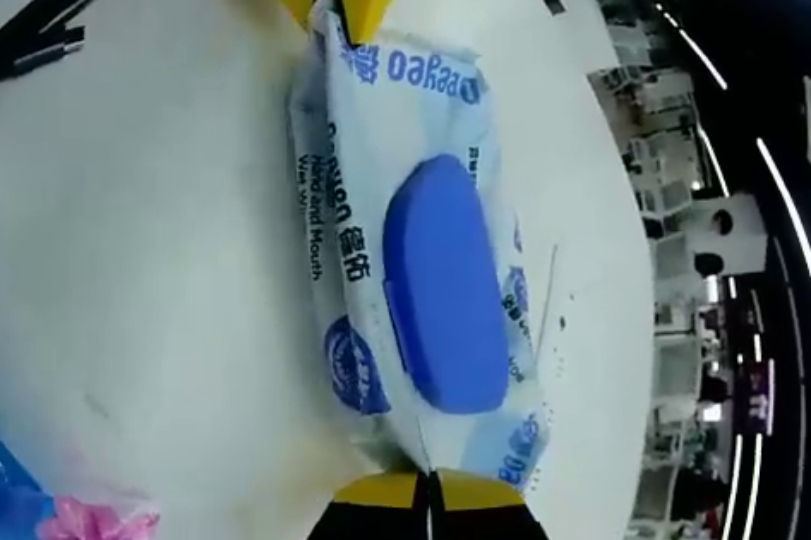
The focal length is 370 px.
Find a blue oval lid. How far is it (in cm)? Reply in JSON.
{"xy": [436, 249], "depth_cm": 13.1}
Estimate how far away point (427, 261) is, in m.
0.13
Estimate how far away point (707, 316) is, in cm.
275.0
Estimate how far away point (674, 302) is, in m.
2.67
